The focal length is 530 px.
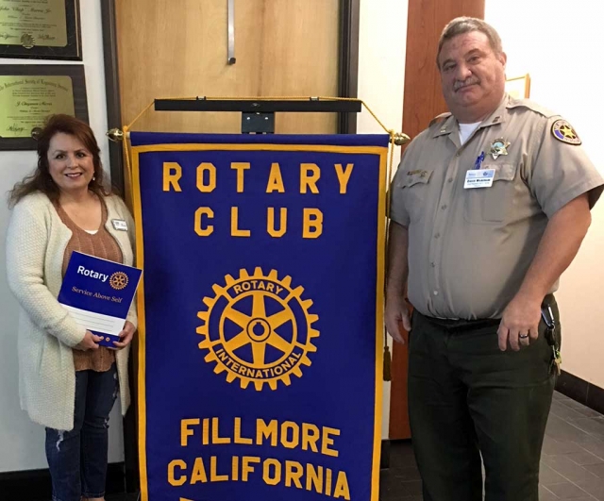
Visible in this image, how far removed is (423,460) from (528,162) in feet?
3.13

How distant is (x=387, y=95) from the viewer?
216 centimetres

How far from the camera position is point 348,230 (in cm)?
172

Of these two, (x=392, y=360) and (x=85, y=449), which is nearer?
(x=85, y=449)

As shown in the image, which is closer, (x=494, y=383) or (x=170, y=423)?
(x=494, y=383)

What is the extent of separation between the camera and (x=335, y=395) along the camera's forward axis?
176 centimetres

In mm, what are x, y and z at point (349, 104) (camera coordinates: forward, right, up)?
(1711, 153, 470)

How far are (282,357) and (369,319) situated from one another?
12.3 inches

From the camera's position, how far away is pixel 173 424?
70.2 inches

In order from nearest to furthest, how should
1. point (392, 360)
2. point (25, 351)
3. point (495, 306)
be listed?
1. point (495, 306)
2. point (25, 351)
3. point (392, 360)

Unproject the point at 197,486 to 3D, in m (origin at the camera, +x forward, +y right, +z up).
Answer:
(1.79, -0.35, -0.79)

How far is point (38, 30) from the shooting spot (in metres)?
1.89

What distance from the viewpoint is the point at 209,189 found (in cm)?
172

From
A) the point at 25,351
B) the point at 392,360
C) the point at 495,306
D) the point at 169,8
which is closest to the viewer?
the point at 495,306

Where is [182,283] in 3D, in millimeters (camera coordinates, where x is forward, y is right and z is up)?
(1750, -392, -108)

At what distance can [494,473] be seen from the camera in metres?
1.48

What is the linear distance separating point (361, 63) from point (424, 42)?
31 centimetres

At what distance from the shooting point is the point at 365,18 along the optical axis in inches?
82.1

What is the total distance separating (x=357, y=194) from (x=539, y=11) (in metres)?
2.65

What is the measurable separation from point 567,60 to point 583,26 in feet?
0.69

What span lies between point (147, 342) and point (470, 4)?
1.88 meters

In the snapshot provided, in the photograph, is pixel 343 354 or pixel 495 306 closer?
pixel 495 306

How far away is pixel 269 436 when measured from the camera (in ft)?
5.85
